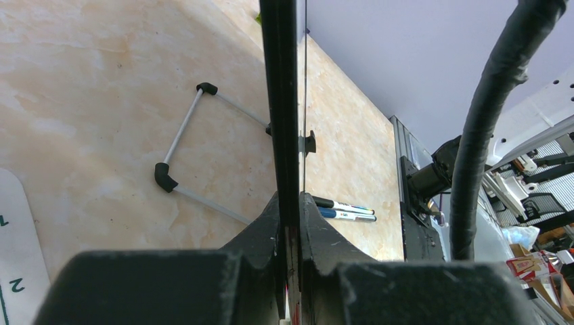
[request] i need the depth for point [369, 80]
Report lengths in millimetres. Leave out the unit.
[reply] 832
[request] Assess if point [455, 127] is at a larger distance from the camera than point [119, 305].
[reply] Yep
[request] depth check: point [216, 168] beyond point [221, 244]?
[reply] Yep
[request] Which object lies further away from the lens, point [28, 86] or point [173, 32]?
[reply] point [173, 32]
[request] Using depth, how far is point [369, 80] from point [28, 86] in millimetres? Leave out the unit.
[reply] 770
